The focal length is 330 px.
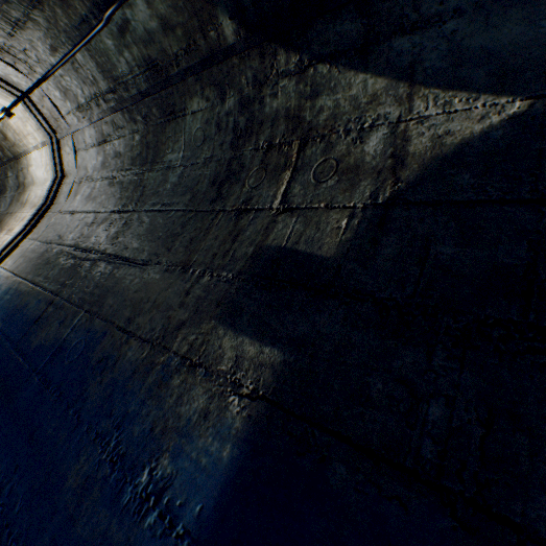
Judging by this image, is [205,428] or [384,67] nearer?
[205,428]

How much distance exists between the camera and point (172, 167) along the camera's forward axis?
6.95 feet

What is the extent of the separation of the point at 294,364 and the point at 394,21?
1.21m

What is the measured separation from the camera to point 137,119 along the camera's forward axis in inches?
95.8

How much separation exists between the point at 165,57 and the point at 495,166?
76.3 inches

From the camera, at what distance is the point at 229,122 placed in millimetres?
1762

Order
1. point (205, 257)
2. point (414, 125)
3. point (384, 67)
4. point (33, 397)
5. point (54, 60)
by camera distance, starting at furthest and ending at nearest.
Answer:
point (54, 60), point (33, 397), point (205, 257), point (384, 67), point (414, 125)

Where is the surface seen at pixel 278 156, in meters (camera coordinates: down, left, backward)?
(-0.54, -0.03, -1.48)

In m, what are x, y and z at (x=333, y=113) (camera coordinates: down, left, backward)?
(-0.66, -0.25, -1.31)

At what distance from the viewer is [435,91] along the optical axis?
1.03 m

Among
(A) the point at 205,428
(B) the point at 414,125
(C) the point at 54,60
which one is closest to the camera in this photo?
(A) the point at 205,428

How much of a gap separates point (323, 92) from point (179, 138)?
3.66ft

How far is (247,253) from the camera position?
4.34 feet

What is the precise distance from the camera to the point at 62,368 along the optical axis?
1594mm

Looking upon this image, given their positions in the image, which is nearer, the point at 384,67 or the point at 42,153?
the point at 384,67

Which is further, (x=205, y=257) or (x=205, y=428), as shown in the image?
(x=205, y=257)

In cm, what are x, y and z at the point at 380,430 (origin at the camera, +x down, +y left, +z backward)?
(33, -23, -72)

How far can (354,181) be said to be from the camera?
1159 mm

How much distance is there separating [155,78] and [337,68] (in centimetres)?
139

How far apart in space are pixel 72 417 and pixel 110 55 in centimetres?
224

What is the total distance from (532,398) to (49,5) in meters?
3.07

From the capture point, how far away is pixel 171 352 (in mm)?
1236

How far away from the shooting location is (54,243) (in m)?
2.85
